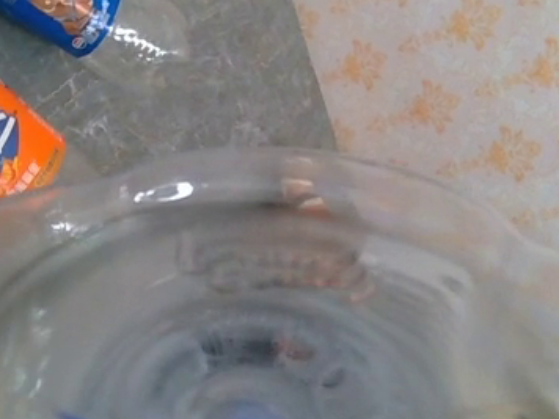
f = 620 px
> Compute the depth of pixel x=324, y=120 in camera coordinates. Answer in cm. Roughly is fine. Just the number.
68
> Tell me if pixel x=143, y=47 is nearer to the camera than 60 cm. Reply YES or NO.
YES
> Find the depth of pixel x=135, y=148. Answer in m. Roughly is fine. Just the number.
0.42
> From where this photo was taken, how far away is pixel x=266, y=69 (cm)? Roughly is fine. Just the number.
60
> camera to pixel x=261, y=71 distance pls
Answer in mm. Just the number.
590
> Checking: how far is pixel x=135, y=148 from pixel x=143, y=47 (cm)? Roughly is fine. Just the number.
7
